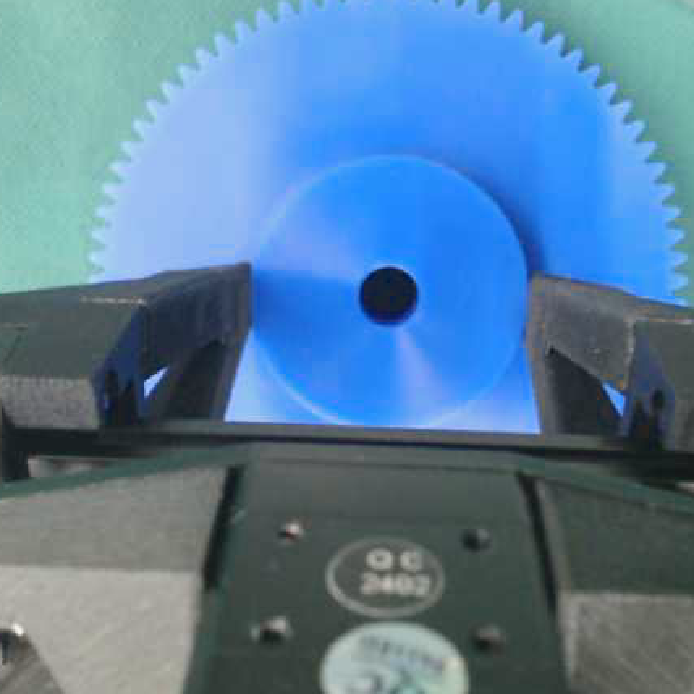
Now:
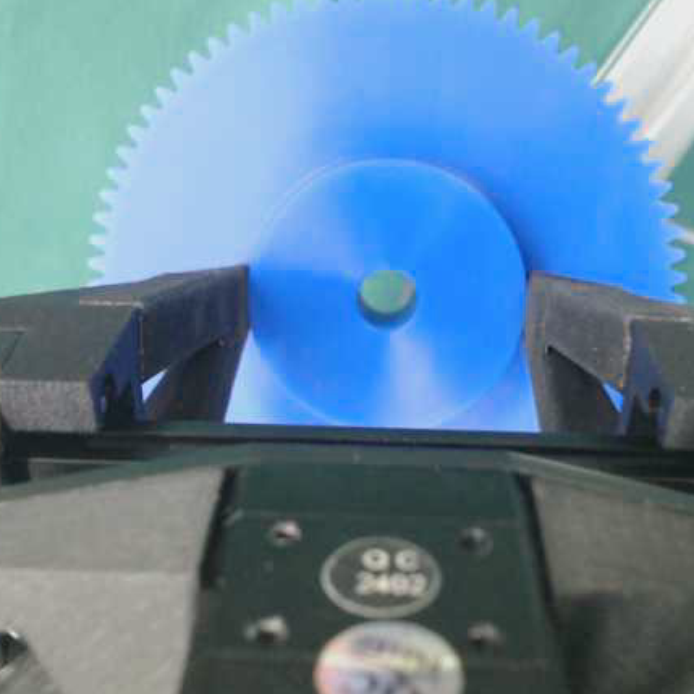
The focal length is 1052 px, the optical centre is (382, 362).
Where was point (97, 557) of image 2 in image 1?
moved
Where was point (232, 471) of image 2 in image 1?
on the gripper
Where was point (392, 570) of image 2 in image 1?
moved
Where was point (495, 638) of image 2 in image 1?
on the gripper
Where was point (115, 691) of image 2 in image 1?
moved
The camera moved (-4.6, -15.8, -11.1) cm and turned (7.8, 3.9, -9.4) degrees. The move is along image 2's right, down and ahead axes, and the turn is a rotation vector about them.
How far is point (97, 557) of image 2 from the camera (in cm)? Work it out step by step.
Match in image 1: it moved, so can't triangulate
Depth ≈ 8.7 cm
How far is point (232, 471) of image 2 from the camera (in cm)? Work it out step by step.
Match in image 1: it moves with the camera, so can't triangulate
Depth ≈ 9.7 cm
